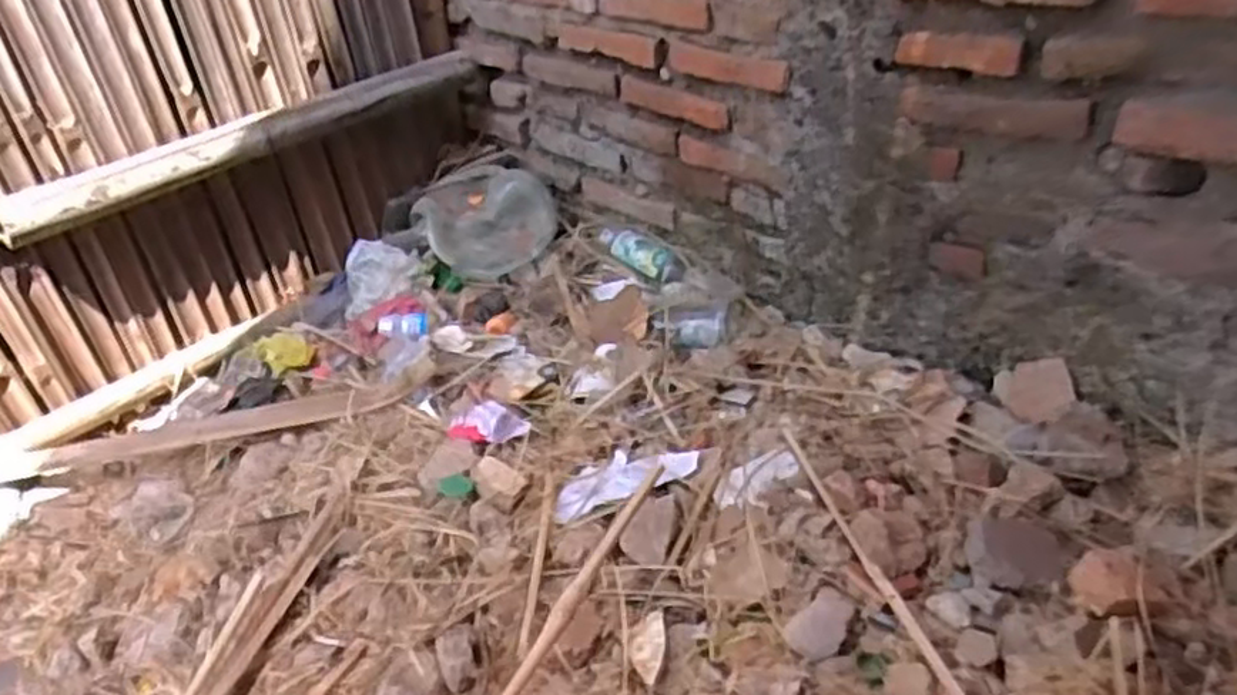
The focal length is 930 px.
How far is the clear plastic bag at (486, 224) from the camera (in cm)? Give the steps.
Opposite edges: (412, 221), (559, 221)
True size ≈ 25.6 cm
Apparent size = 559 - 412 = 147 px
Depth = focal length × true size / apparent size = 930 × 25.6 / 147 = 162.0 cm
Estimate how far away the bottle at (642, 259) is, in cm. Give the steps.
Opposite edges: (602, 229), (682, 277)
True size ≈ 15.1 cm
Apparent size = √((682 - 602)² + (277 - 229)²) = 93 px
Depth = focal length × true size / apparent size = 930 × 15.1 / 93 = 151.0 cm
